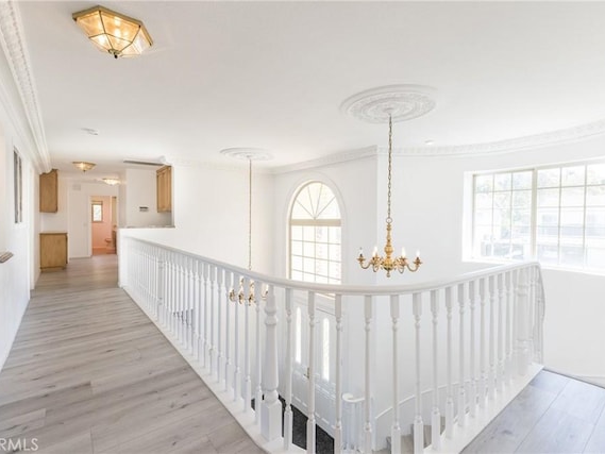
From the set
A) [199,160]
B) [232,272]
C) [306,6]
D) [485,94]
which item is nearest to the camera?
[306,6]

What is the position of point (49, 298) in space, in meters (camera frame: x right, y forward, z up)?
(-3.75, 4.61, -1.05)

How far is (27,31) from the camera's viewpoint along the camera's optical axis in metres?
1.83

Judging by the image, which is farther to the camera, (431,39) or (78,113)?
(78,113)

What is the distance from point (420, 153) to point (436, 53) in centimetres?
287

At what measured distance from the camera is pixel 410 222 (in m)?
4.85

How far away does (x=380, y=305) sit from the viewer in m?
4.57

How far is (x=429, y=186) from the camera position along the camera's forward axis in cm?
486

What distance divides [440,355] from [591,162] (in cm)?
314

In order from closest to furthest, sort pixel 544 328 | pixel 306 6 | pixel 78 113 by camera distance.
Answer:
pixel 306 6 → pixel 78 113 → pixel 544 328

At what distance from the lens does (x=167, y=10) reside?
1659 millimetres

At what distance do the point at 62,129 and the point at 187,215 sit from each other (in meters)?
2.49

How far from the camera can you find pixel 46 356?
2.70 metres

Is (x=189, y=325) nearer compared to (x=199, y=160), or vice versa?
(x=189, y=325)

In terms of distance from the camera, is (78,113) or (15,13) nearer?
(15,13)

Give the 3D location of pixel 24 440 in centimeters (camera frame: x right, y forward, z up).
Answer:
(-150, 169, -116)

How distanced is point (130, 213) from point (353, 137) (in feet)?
16.5

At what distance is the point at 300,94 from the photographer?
2.74 m

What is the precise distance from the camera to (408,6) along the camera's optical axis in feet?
5.37

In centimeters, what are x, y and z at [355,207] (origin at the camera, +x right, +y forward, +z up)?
(86, 507, 31)

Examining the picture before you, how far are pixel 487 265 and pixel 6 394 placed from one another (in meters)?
5.20

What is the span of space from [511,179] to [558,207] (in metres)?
0.69

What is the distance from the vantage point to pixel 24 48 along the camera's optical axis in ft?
6.56
